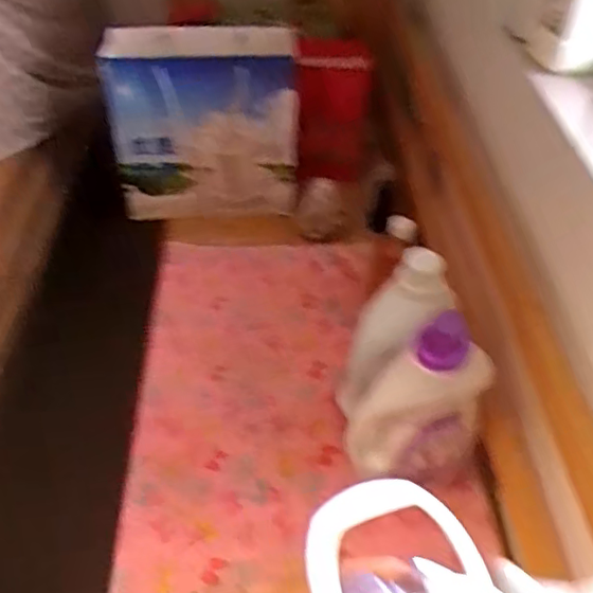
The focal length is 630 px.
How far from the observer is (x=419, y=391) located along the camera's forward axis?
2.392ft

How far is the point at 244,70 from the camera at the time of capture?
1.04 m

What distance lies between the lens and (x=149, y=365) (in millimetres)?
995

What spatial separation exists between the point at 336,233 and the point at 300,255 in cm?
8.3

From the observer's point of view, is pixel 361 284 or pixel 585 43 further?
pixel 361 284

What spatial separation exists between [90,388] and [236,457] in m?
0.31

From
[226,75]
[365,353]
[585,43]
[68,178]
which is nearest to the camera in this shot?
[585,43]

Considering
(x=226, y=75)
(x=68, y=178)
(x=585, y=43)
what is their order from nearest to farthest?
(x=585, y=43), (x=226, y=75), (x=68, y=178)

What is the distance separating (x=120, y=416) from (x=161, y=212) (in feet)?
1.40

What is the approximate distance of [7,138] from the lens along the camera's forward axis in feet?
3.42

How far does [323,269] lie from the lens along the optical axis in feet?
3.94

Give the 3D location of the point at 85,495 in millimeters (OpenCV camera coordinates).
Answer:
(-319, 300, 945)

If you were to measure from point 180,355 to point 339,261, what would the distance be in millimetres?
370

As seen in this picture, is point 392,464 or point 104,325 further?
point 104,325

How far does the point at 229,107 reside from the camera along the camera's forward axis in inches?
43.04

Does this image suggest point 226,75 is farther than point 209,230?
No

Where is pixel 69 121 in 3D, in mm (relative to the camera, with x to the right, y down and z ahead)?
(-423, -326, 1166)

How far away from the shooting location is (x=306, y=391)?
96.6 centimetres

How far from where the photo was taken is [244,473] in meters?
0.88

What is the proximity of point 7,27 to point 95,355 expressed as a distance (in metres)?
0.57

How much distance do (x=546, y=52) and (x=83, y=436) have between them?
898 mm

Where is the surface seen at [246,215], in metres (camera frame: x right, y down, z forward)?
(-0.100, -0.161, 1.247)

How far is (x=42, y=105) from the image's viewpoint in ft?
3.74
